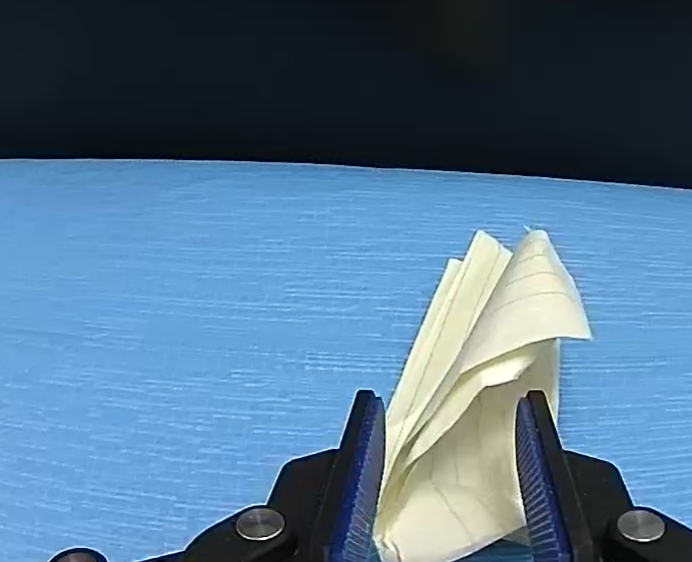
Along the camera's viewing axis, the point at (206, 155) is 22.3cm out.
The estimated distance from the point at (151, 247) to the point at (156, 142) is 4.9cm.
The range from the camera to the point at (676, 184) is 21.9cm.
